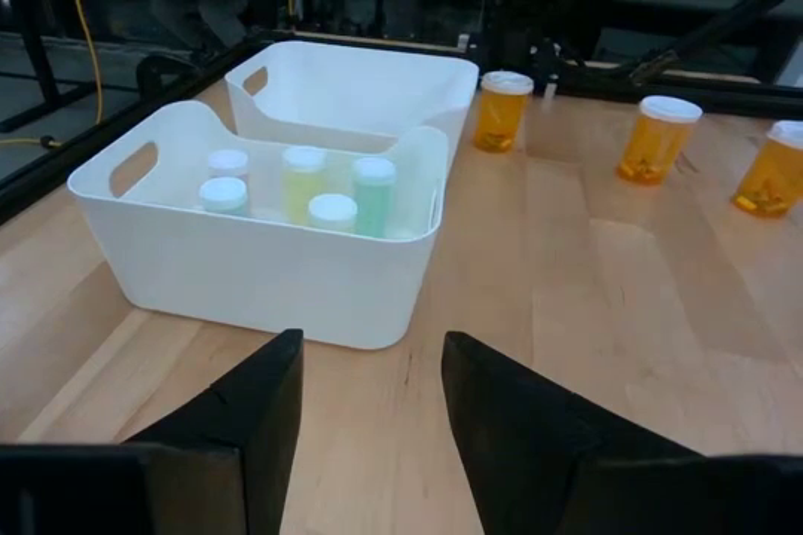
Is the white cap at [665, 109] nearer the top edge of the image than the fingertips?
Yes
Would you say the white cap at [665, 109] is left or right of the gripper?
Right
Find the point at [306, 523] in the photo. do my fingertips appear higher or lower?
Higher
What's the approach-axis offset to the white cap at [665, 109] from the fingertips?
About 325mm
